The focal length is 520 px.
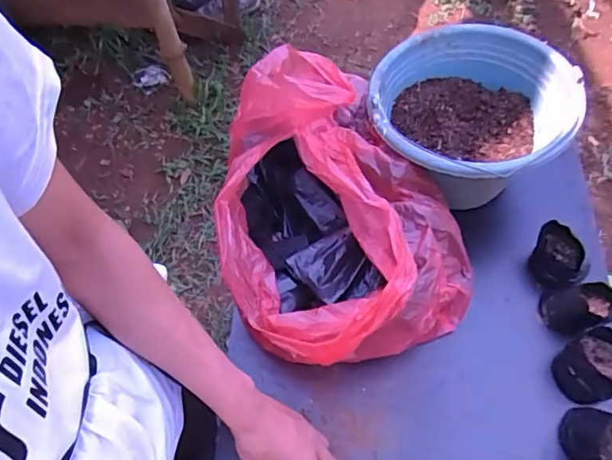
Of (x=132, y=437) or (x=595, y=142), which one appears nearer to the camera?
(x=132, y=437)

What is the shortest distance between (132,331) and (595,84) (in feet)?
7.004

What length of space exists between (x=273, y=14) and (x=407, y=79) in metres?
1.464

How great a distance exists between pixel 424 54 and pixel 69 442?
0.664m

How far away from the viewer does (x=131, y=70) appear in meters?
1.860

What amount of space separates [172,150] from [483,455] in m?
1.381

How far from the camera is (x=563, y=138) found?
0.634 metres

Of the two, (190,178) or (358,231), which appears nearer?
(358,231)

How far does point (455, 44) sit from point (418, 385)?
475 mm

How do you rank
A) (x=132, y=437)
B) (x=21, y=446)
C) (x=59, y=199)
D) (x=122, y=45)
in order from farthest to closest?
(x=122, y=45) > (x=132, y=437) > (x=59, y=199) > (x=21, y=446)

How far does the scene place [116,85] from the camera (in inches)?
72.32

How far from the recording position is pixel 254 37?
1995 mm

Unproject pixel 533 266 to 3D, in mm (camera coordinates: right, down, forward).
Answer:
(307, 50, 723)

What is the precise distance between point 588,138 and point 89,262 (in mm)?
1835

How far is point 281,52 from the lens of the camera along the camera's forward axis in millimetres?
661

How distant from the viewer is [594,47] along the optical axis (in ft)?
6.889

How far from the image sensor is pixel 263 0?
2062 mm

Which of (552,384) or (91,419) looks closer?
(91,419)

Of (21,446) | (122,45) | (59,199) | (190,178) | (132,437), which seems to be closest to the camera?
(21,446)

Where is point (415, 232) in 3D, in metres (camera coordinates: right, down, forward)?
(0.131, 0.004, 0.635)

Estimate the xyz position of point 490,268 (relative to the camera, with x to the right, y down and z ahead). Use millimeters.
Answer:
(271, 58, 786)

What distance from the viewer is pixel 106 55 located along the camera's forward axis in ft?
5.983

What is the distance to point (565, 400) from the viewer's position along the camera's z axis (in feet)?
2.183
